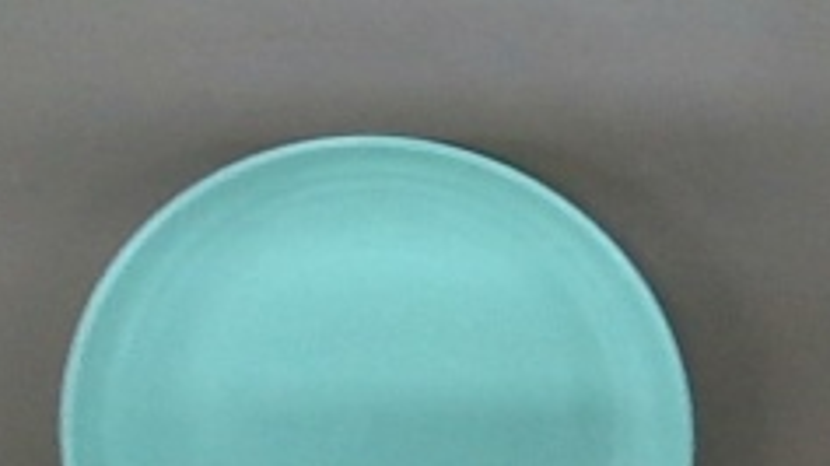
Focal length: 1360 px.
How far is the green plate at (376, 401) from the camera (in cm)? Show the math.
Physical span ≈ 19.8 cm
Opposite edges: (61, 434), (691, 434)
Apparent span = 691 - 61 = 630 px
Depth = focal length × physical span / apparent span = 1360 × 19.8 / 630 = 42.7 cm
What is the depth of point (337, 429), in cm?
44.7
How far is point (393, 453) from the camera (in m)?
0.45
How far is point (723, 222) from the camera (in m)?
0.43
